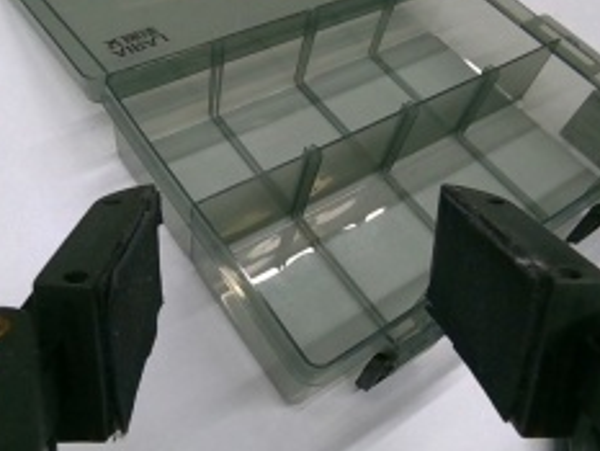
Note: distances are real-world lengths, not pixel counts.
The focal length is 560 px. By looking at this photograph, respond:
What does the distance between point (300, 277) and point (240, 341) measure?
3.4 cm

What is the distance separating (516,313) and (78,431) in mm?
66

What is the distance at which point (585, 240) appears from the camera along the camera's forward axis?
0.250m

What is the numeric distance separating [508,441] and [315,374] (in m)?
0.082

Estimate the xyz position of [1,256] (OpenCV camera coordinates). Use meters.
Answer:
(-0.108, 0.011, 0.194)

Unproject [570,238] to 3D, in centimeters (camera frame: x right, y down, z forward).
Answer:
(11.2, 0.5, 24.1)

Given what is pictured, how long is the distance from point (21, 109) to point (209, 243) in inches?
4.89

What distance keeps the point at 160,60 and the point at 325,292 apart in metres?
0.108

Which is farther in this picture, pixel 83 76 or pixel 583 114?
pixel 583 114

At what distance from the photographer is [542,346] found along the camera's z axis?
0.081 m

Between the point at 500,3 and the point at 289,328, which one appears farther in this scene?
the point at 500,3

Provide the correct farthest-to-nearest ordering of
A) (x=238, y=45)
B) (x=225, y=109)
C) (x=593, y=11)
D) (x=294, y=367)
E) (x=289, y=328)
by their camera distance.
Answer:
1. (x=593, y=11)
2. (x=225, y=109)
3. (x=238, y=45)
4. (x=289, y=328)
5. (x=294, y=367)

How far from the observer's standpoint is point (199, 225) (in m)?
0.174

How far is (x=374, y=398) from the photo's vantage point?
19.1 centimetres

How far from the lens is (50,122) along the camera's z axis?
0.232 metres

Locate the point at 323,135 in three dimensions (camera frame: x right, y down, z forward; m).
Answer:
(0.010, -0.041, 0.257)

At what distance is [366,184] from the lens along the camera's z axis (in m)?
0.244

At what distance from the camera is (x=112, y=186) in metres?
0.220

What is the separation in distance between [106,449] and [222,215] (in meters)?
0.083

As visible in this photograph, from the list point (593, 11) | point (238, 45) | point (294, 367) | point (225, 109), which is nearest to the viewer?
point (294, 367)

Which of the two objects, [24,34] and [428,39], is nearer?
[24,34]

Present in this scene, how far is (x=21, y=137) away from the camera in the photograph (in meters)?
0.224

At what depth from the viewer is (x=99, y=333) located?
73 mm
